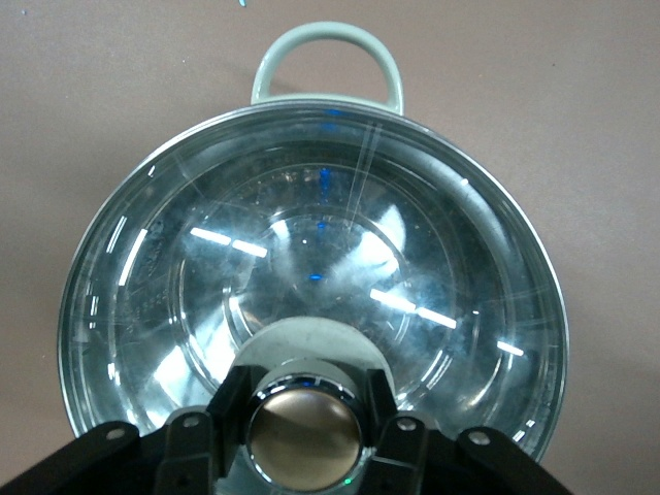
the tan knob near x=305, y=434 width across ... 3.7 centimeters
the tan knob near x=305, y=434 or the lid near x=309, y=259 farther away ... the lid
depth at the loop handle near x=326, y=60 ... 29.2 centimeters
